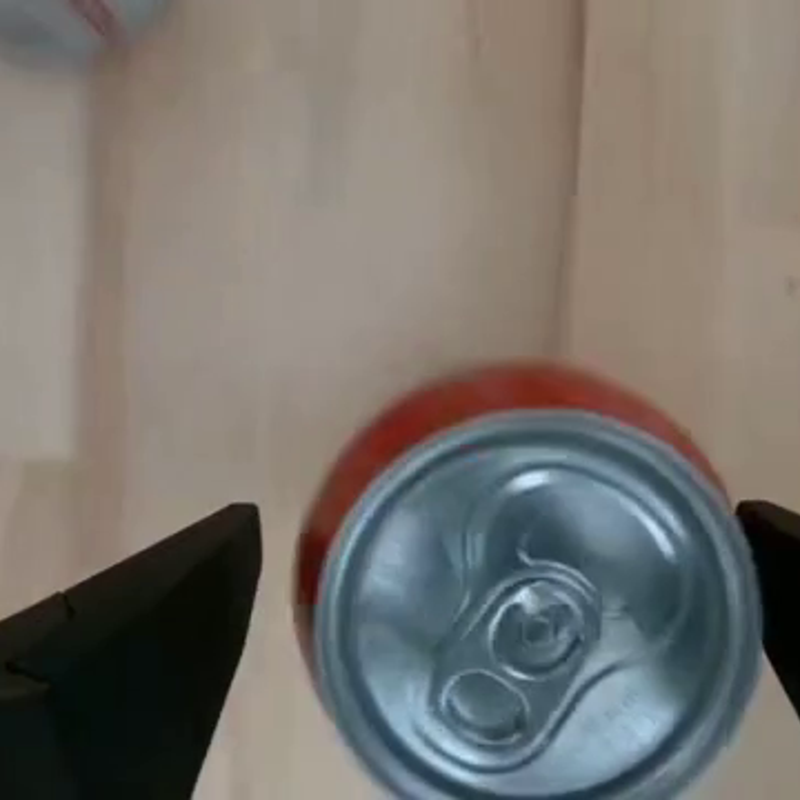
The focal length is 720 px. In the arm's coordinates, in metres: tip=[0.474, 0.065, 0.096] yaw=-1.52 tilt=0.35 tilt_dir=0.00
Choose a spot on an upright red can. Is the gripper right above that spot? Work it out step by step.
Upright red can: pixel (507, 590)
Going straight down, the gripper lands at: (507, 528)
Gap right in the image ≈ -0.002 m
Gap up in the image ≈ -0.004 m
Image right, in the arm's axes = (cos(yaw), sin(yaw)) = (cos(-1.52), sin(-1.52)) = (0.051, -0.999)
Image up, in the arm's axes = (-sin(yaw), cos(yaw)) = (0.999, 0.051)
Move = gap right * image right + gap up * image up = -0.002 * (0.051, -0.999) + (-0.004) * (0.999, 0.051) = (-0.004, 0.002) m
New position = tip + move = (0.474, 0.065) + (-0.004, 0.002) = (0.470, 0.067) m
Distance to move = sqrt((-0.004)^2 + 0.002^2) = 0.004 m
Lined up (within 0.02 m)? 0.004 < 0.02, so yes
